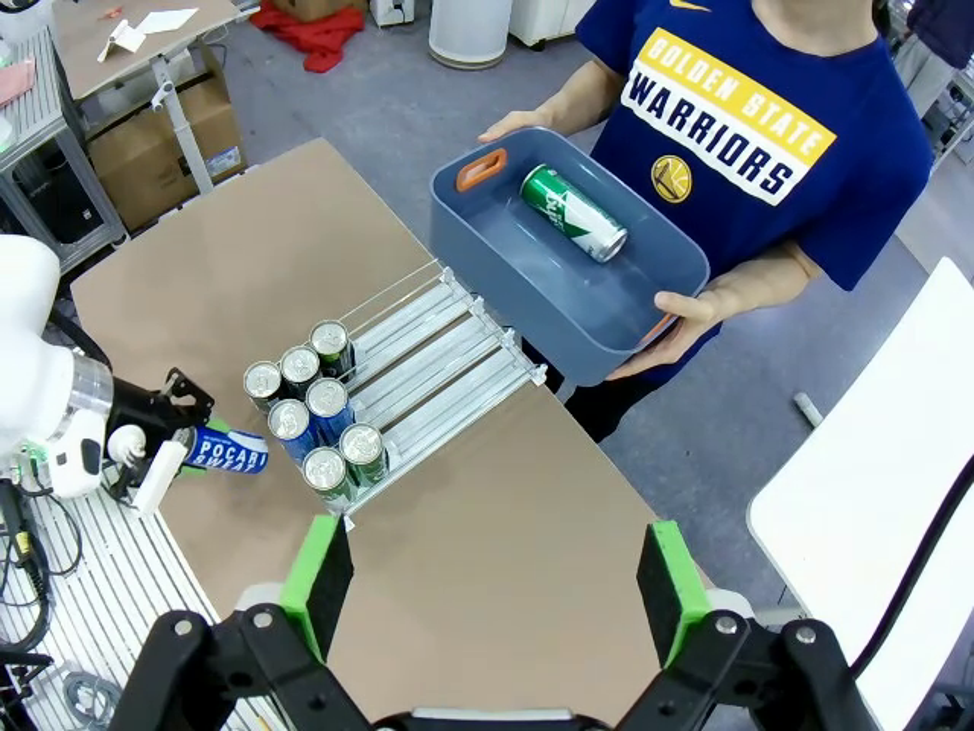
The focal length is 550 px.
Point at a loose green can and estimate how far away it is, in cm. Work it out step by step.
Location: (572, 212)
Edge pixels: (558, 230), (585, 198)
Size in pixels = sqrt((585 - 558)^2 + (230 - 198)^2) = 42 px
Real size ≈ 5.2 cm
Distance from the camera = focal length * real size / size in pixels = 550 * 5.2 / 42 = 68.1 cm
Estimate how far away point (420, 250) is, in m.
0.944
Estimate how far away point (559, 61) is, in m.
2.547
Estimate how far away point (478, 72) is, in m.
2.513
